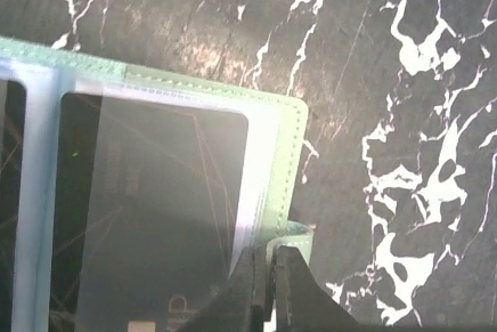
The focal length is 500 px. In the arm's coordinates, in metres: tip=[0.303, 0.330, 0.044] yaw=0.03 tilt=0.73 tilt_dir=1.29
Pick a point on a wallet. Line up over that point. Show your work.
Wallet: at (42, 187)
Spot straight below the gripper: (255, 235)
Error right in the picture ~ -0.065 m
Error up in the picture ~ 0.022 m
Picture right, in the arm's axes = (cos(yaw), sin(yaw)) = (cos(0.03), sin(0.03)) = (1.000, 0.030)
Picture up, in the arm's axes = (-sin(yaw), cos(yaw)) = (-0.030, 1.000)
Move = error right * picture right + error up * picture up = -0.065 * (1.000, 0.030) + 0.022 * (-0.030, 1.000) = (-0.066, 0.020) m
New position = tip + move = (0.303, 0.330) + (-0.066, 0.020) = (0.237, 0.350) m
Distance to move = sqrt((-0.066)**2 + 0.020**2) = 0.069 m
Lined up before the move (within 0.02 m)? 0.069 >= 0.02, so no
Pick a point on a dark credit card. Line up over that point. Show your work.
Dark credit card: at (149, 156)
Spot straight below the gripper: (255, 235)
Error right in the picture ~ -0.035 m
Error up in the picture ~ 0.030 m
Picture right, in the arm's axes = (cos(yaw), sin(yaw)) = (cos(0.03), sin(0.03)) = (1.000, 0.030)
Picture up, in the arm's axes = (-sin(yaw), cos(yaw)) = (-0.030, 1.000)
Move = error right * picture right + error up * picture up = -0.035 * (1.000, 0.030) + 0.030 * (-0.030, 1.000) = (-0.036, 0.029) m
New position = tip + move = (0.303, 0.330) + (-0.036, 0.029) = (0.267, 0.359) m
Distance to move = sqrt((-0.036)**2 + 0.029**2) = 0.046 m
Lined up before the move (within 0.02 m)? 0.046 >= 0.02, so no
